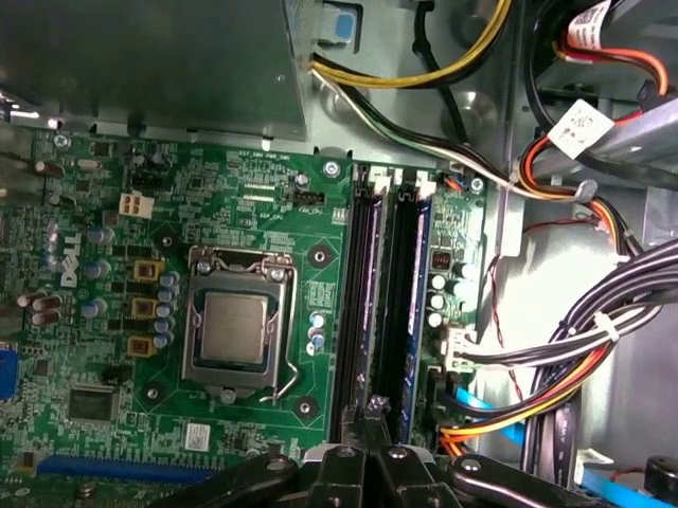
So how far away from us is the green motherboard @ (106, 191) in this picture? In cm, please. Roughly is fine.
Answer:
20cm
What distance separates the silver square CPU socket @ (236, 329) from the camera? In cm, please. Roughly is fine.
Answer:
20cm
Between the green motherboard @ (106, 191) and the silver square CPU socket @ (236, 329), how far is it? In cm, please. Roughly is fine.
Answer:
9cm
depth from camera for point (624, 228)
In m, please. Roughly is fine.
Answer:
0.18m
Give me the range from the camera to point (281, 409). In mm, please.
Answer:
207mm
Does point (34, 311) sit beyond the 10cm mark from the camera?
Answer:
Yes
